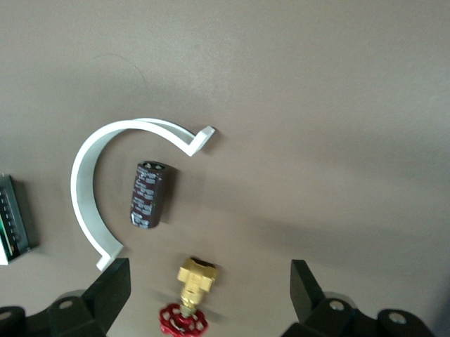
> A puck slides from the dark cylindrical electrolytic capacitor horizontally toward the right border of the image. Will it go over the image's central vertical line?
yes
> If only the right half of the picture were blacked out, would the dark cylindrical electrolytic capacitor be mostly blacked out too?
no
